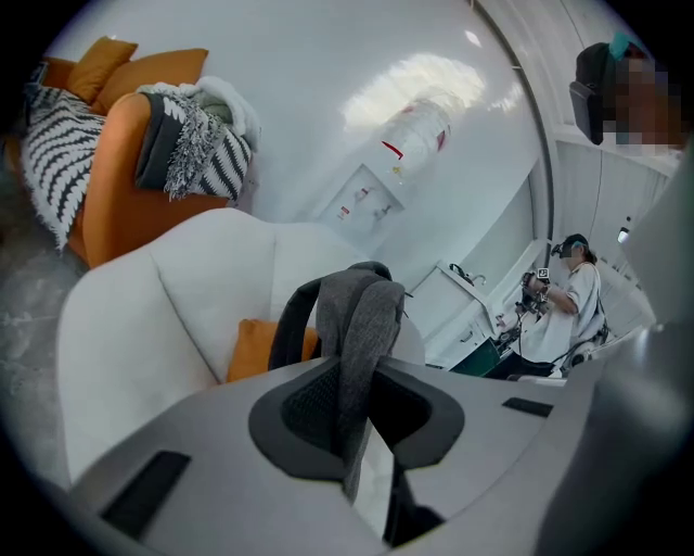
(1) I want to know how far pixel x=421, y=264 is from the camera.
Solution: approx. 116.6 cm
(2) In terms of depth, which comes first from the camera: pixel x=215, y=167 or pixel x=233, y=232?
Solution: pixel x=233, y=232
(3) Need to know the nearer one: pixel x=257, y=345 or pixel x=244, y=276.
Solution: pixel x=257, y=345
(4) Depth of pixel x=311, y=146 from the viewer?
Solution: approx. 63.4 cm
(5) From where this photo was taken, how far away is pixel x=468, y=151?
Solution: approx. 77.7 cm
